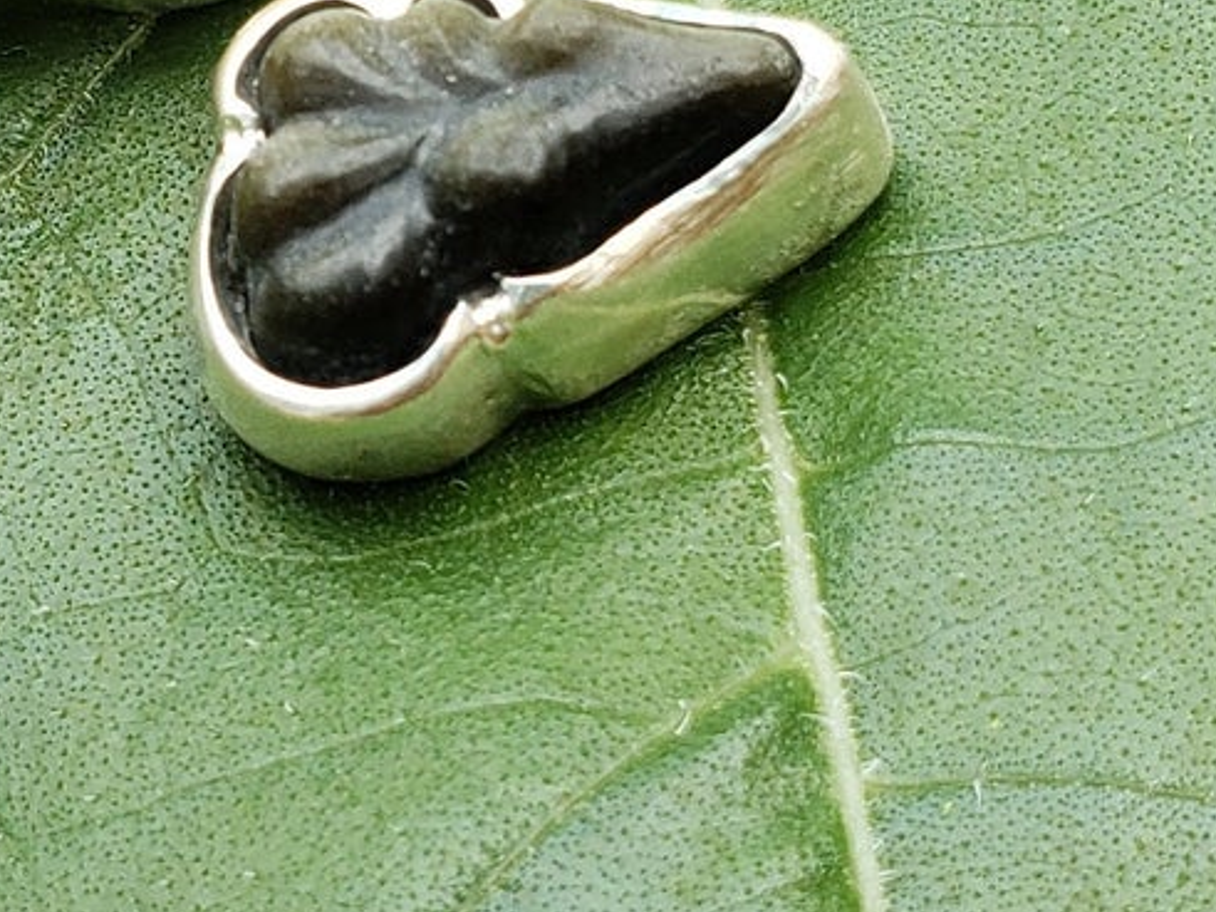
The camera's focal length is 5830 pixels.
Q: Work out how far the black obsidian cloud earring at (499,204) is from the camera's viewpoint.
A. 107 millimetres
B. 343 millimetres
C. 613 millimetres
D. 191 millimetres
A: A.
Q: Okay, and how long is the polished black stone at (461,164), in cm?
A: 1.1 centimetres
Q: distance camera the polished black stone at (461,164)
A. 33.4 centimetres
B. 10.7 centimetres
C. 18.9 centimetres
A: B.
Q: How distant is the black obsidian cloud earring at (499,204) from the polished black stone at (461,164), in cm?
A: 0.1 centimetres
